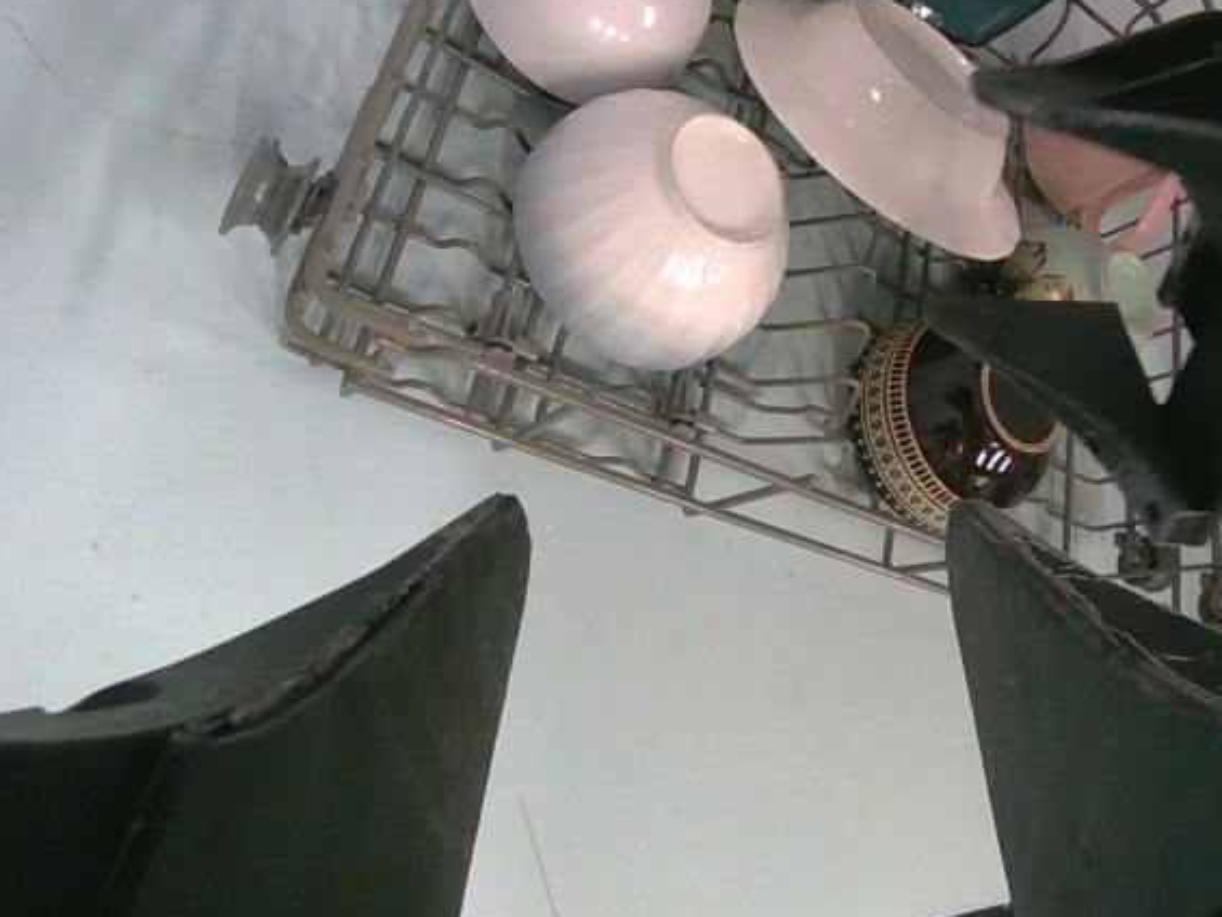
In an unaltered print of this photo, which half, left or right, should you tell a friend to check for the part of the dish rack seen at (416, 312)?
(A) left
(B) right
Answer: (A)
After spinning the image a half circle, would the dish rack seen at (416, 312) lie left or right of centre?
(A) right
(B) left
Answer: (A)
